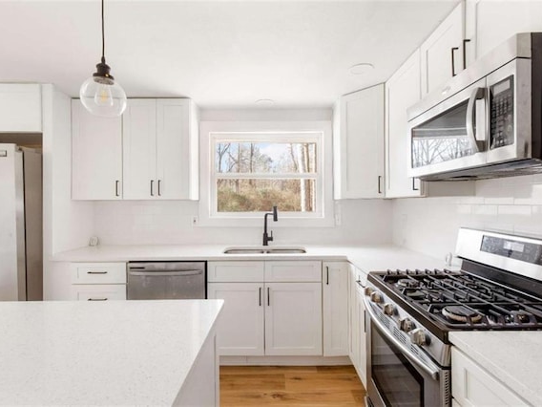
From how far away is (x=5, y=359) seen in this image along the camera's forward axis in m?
0.82

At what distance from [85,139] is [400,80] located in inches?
105

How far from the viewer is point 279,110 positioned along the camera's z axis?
3111mm

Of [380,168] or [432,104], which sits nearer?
[432,104]

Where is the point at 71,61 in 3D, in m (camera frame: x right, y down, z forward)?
(-1.36, -0.96, 2.08)

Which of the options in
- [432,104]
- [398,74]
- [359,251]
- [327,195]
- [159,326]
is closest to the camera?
[159,326]

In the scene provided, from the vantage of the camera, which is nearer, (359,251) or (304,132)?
(359,251)

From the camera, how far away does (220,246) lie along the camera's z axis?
294cm

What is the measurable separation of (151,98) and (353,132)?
72.2 inches

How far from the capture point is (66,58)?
204 cm

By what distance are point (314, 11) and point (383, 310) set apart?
4.88 ft

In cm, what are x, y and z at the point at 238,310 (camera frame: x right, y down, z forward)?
(-26, 85, 243)

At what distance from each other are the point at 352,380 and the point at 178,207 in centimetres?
216

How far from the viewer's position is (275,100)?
2.84 meters

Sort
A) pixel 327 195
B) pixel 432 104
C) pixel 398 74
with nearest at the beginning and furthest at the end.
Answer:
pixel 432 104
pixel 398 74
pixel 327 195

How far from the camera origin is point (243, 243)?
308cm

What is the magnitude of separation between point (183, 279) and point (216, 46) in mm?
1672

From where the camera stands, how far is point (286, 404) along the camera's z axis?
2.04 m

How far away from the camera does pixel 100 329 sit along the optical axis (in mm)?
1024

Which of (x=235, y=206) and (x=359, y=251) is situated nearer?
(x=359, y=251)

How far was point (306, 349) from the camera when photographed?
243 cm

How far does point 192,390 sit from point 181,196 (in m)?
2.07

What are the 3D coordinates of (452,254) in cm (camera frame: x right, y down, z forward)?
(119, 33, 202)
